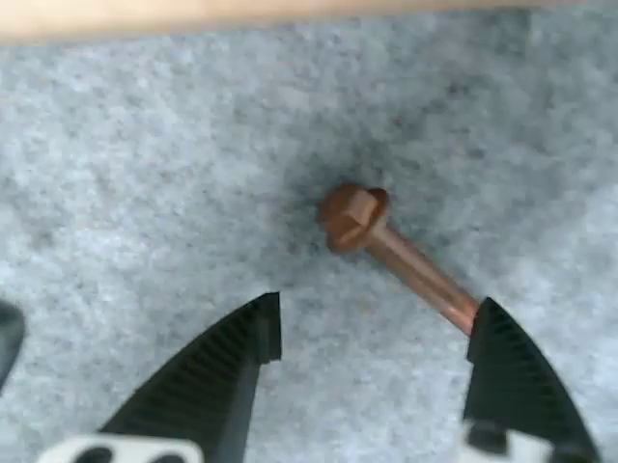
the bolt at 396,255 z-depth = 11.8 cm
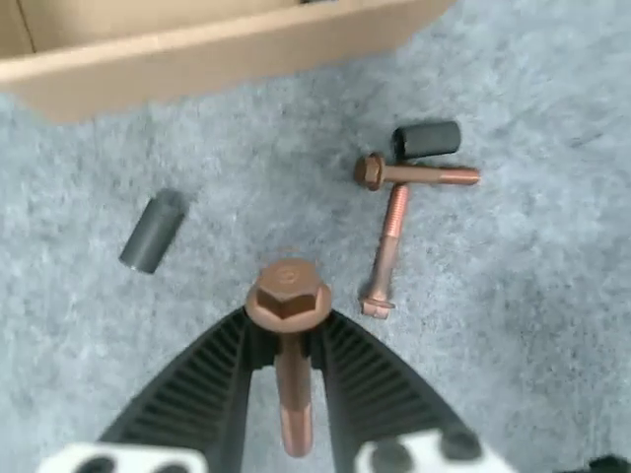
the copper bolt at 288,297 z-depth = 10.9 cm
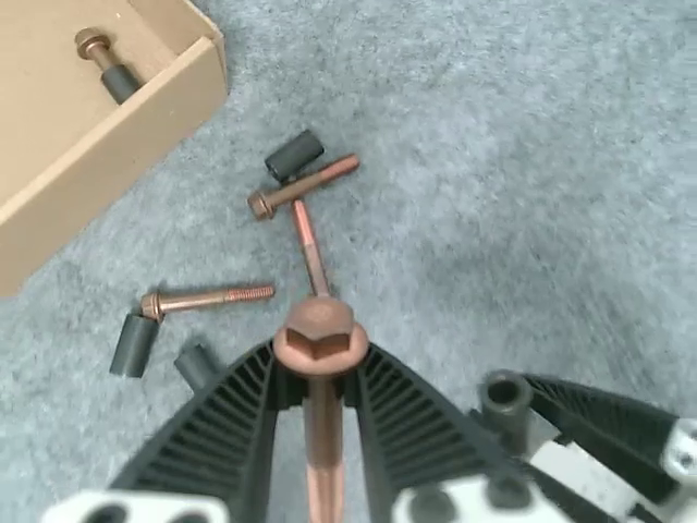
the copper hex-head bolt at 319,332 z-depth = 11.0 cm
